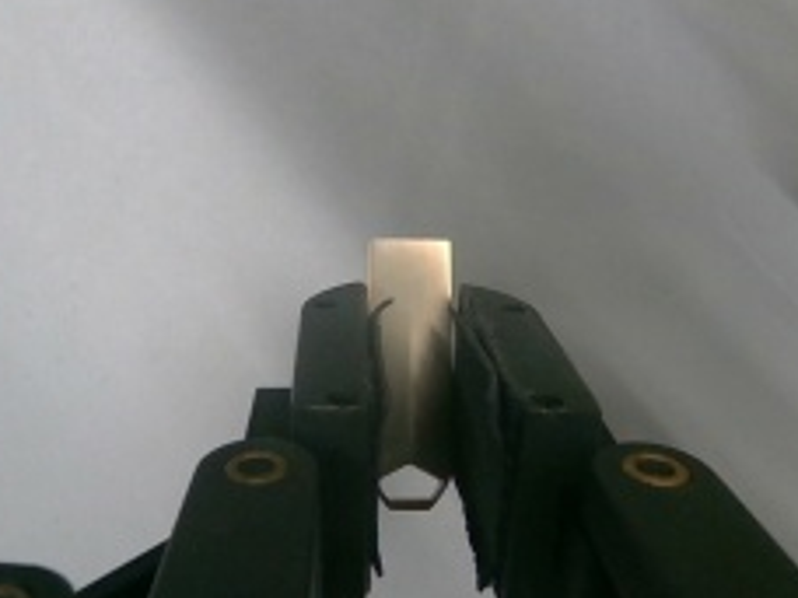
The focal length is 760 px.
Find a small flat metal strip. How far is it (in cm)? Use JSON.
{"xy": [411, 323], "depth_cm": 9.3}
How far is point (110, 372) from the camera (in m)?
0.149
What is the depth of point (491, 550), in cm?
8.1
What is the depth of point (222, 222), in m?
0.154
